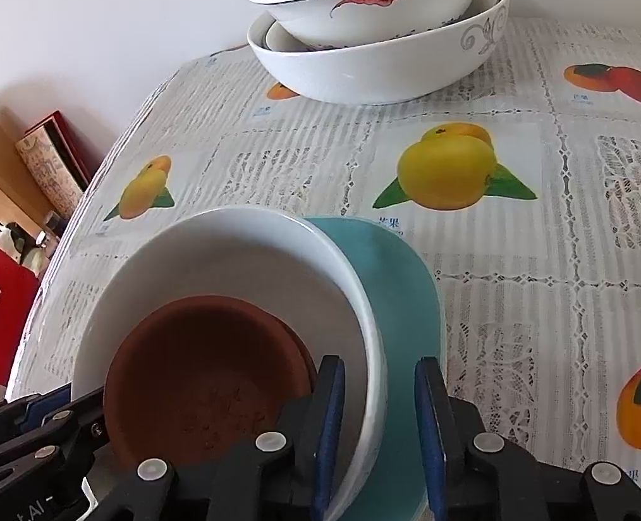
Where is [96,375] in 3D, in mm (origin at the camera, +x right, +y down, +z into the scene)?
(-92, 44, 134)

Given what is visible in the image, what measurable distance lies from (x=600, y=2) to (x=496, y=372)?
382mm

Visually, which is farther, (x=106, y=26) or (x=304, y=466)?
(x=106, y=26)

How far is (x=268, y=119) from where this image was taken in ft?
0.972

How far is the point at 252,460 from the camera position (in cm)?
7.2

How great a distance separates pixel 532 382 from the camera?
0.139m

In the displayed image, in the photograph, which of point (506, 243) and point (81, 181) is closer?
point (506, 243)

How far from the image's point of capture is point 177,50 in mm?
434

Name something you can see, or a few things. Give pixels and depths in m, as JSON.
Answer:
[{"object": "brown clay dish", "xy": [208, 370], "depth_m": 0.130}, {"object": "fruit-print cloth", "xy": [593, 244], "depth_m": 0.159}, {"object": "teal plate", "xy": [404, 294], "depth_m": 0.134}, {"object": "white bowl", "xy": [220, 250], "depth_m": 0.149}]

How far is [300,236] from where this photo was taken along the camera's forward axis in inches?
5.03

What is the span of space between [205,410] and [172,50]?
479 mm

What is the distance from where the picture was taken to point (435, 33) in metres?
0.179

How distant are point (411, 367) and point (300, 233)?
0.056m

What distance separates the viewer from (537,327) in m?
0.150

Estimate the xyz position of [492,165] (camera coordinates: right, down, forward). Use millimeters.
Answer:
(94, -54, 196)

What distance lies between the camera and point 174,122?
1.168 ft

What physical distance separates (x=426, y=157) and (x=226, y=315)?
14.5cm

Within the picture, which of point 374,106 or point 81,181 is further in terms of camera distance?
point 81,181
